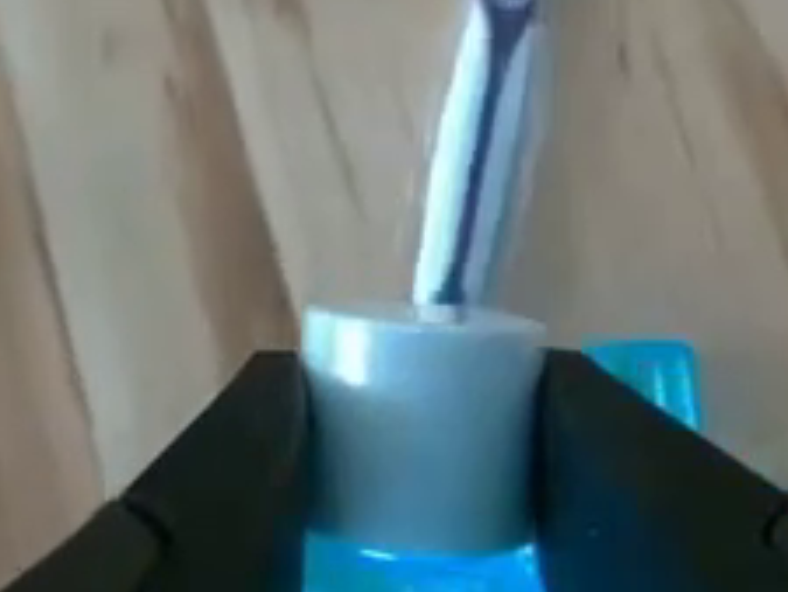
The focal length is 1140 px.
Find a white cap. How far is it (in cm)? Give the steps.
Position in the image: (422, 373)
Endpoints: (423, 306), (423, 551)
Size in the image = 551 − 306 = 245 px
True size ≈ 2.1 cm
Depth = focal length × true size / size in the image = 1140 × 2.1 / 245 = 9.8 cm
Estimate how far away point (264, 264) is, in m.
0.225
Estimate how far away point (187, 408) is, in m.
0.222
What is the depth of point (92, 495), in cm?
22.2
